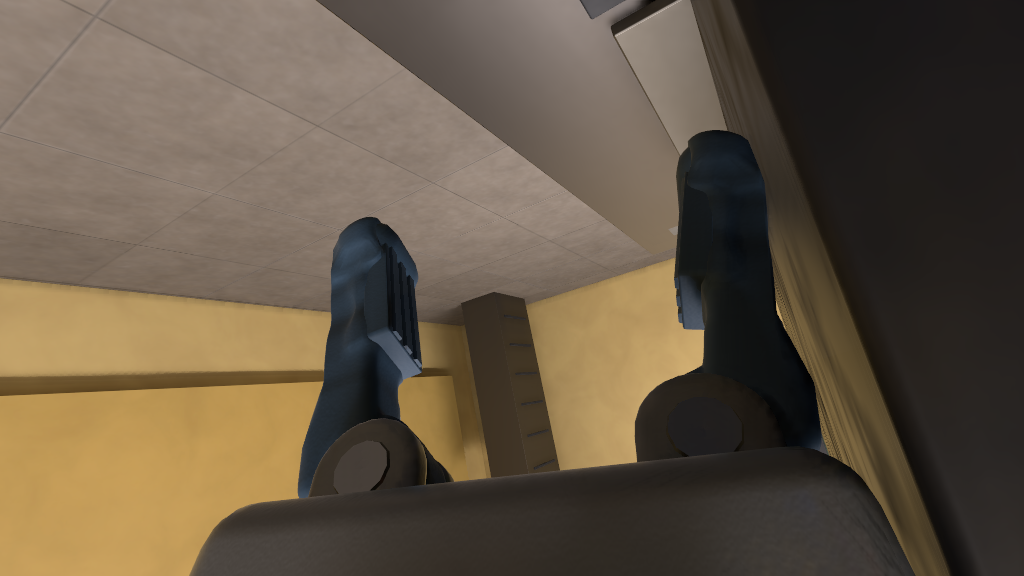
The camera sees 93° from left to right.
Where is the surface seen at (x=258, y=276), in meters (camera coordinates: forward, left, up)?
(2.780, 1.451, 0.066)

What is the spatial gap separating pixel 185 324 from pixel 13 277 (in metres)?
0.760

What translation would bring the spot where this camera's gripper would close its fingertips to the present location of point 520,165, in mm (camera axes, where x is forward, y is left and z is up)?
(2013, -32, 520)

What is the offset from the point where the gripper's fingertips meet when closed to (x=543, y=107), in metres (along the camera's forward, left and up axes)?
(0.388, -0.028, 0.171)

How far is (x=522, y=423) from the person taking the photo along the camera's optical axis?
3.898 metres

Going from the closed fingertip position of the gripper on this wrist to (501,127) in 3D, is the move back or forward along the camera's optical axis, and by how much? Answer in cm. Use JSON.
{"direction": "forward", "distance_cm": 40.8}

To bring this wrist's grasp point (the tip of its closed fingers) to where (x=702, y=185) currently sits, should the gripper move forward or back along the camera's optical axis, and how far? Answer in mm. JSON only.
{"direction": "back", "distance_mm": 26}

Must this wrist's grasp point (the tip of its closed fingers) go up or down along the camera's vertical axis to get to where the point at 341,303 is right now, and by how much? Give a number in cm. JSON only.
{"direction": "down", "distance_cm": 2.2}

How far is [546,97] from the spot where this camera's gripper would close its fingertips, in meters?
0.412

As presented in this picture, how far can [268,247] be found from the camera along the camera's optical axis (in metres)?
2.437

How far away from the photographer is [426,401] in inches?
167.95

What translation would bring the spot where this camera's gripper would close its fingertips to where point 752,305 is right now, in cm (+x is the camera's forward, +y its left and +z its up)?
(-4.6, -3.2, -2.1)

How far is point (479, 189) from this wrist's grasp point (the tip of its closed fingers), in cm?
220.7

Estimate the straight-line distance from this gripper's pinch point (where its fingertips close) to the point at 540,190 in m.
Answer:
2.344

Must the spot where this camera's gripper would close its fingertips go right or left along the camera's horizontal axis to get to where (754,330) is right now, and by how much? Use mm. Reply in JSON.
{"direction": "right", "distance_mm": 31}

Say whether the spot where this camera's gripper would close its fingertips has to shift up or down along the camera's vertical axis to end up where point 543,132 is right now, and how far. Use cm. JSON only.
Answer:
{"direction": "up", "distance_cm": 15.9}

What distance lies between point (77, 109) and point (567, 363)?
12.648 ft

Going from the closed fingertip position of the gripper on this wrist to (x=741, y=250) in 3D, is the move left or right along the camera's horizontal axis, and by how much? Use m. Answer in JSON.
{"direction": "right", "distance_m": 0.034}

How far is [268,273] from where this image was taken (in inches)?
108.88

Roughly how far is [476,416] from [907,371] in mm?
5147
